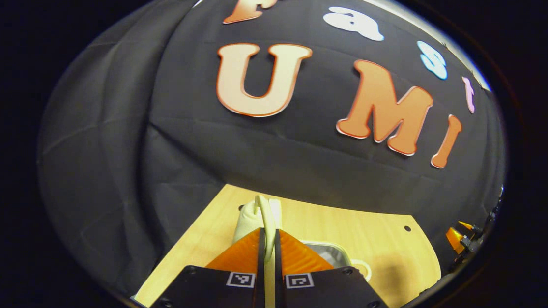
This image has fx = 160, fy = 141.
From the lens, pixel x=195, y=231 is about 45 centimetres away.
The estimated distance from pixel x=195, y=231 to pixel x=160, y=238 is 58 centimetres.
Relative to the camera, pixel x=382, y=117 sits at a depth of 49 centimetres.
In camera coordinates, pixel x=160, y=238 has a depth of 67 centimetres.
Pixel x=291, y=249 lies at roughly 10 centimetres from the camera.
The range from the camera to pixel x=338, y=136 is 56 centimetres.
Of pixel x=365, y=88 and pixel x=256, y=148, the one in front from the camera's view is pixel x=365, y=88.
